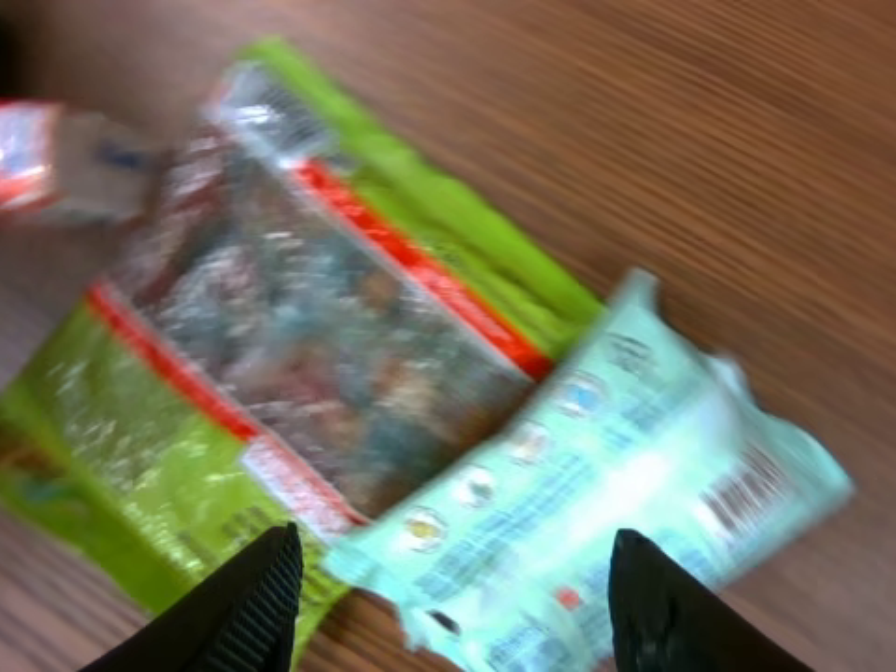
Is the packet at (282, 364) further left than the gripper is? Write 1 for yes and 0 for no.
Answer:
1
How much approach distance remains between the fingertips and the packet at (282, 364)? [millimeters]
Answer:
97
